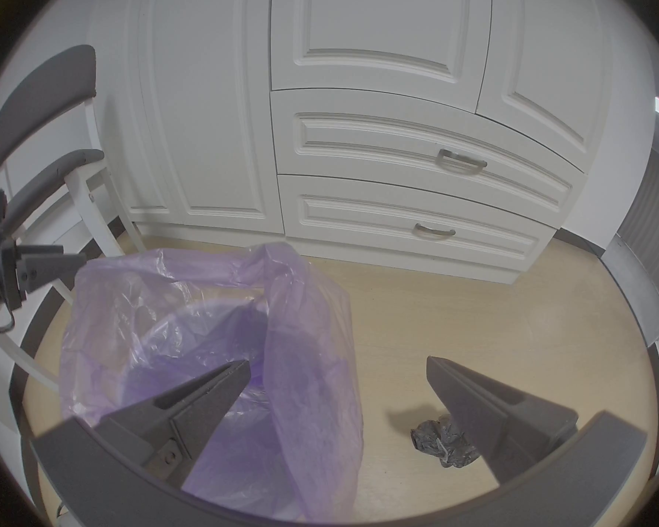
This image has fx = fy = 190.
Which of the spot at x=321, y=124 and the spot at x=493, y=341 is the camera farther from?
The spot at x=493, y=341
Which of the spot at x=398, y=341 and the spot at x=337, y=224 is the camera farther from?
The spot at x=337, y=224
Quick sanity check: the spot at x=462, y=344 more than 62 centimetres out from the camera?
No
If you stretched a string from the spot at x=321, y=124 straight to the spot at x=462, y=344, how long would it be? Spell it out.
Fifty-nine centimetres
